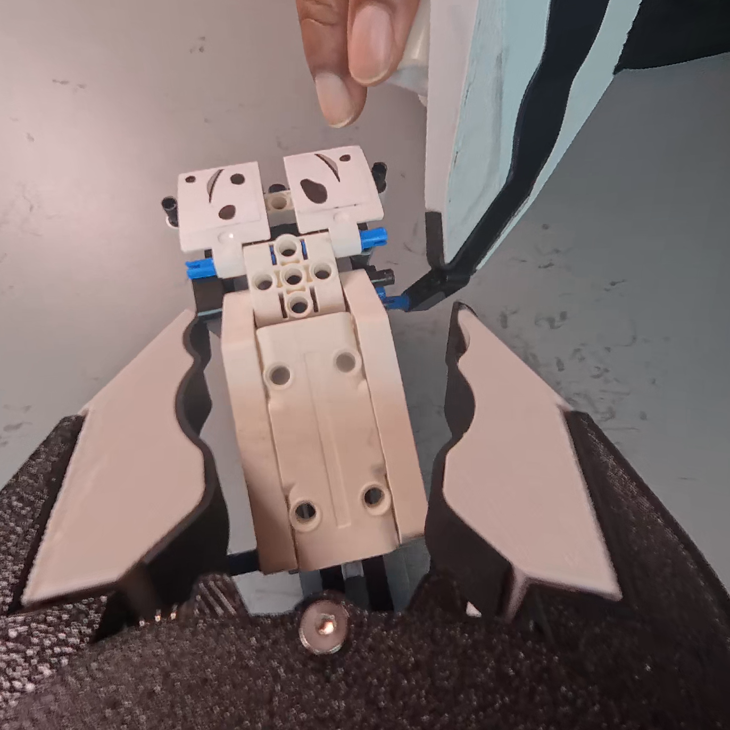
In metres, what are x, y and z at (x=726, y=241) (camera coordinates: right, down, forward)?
(0.171, -0.059, 0.215)

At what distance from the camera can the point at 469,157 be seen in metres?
0.10

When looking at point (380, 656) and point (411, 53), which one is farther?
point (411, 53)

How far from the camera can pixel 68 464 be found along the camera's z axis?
7.5cm

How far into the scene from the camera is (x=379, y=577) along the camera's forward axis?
0.560 feet

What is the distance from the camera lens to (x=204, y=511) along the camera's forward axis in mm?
68

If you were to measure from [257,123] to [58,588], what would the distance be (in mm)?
213

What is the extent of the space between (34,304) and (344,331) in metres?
0.17

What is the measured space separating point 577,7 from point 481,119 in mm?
42

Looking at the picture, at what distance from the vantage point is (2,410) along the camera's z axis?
0.17 m

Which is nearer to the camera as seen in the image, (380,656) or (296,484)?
(380,656)

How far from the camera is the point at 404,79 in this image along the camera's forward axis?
0.11m

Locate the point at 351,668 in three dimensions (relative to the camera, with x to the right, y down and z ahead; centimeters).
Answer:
(-0.2, 3.5, 5.1)

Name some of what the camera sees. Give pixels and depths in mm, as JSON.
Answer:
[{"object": "white model", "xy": [315, 438], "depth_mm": 98}]

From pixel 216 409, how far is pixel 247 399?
0.310 feet

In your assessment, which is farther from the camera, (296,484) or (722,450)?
(722,450)

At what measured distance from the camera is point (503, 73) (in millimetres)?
91

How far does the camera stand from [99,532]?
6.5 centimetres
